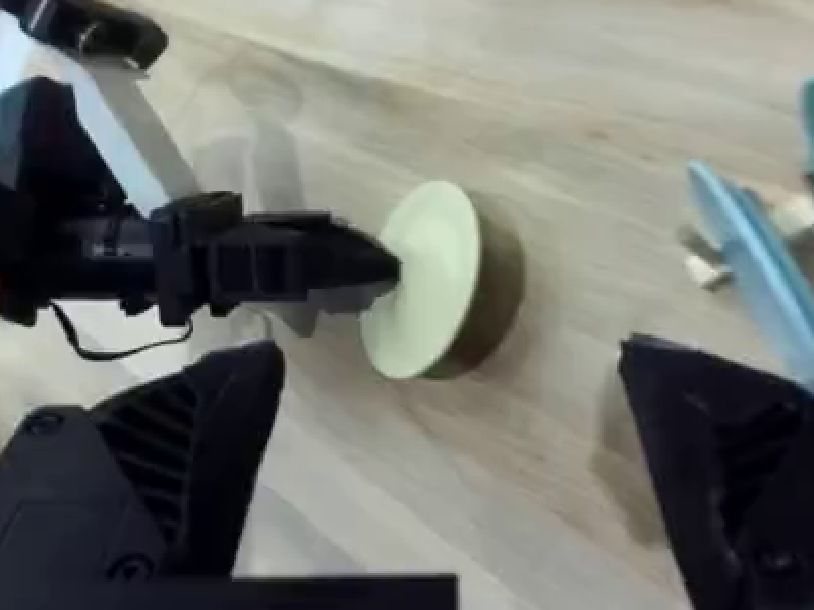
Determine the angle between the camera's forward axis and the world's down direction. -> 36°
